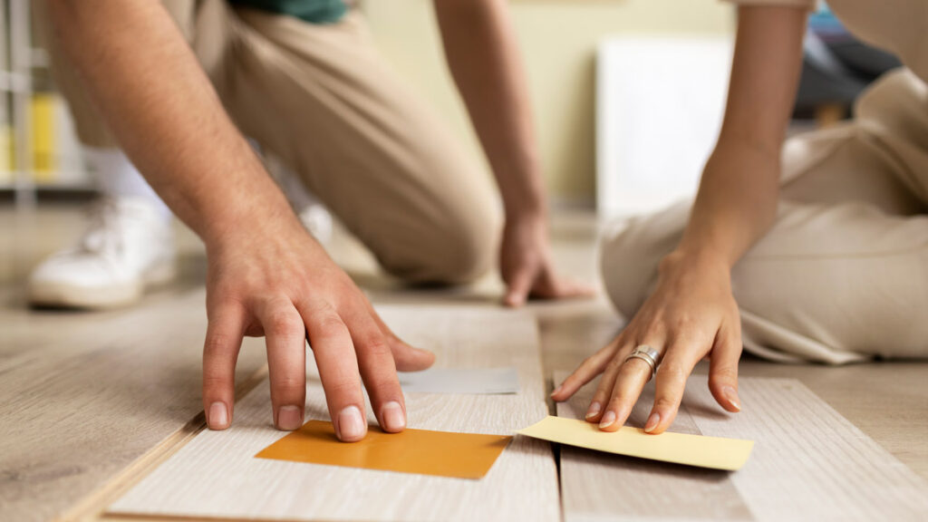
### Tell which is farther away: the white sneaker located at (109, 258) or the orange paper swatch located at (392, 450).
The white sneaker

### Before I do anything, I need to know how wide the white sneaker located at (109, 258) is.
11.0cm

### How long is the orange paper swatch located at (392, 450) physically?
16.1cm

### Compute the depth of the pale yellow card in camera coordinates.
77.4cm

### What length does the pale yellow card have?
15.6cm

